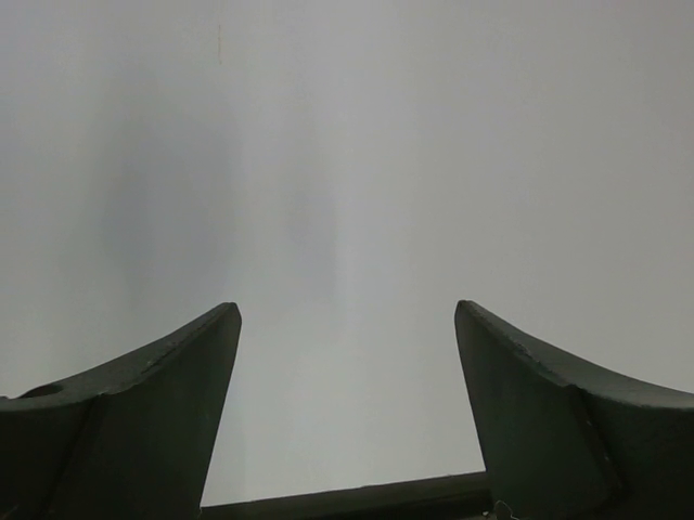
Euclidean distance the surface at x=275, y=332 to the surface at x=534, y=22 (cm)	31.1
depth order the surface at x=664, y=288 vs the surface at x=90, y=293 - farther	surface at x=664, y=288
the surface at x=350, y=199 depth (from camera) (cm)	30.2
the surface at x=534, y=22 depth from viewpoint (cm)	33.0
the surface at x=278, y=308 range from camera (cm)	29.4
the surface at x=505, y=137 z distance from camera (cm)	33.1
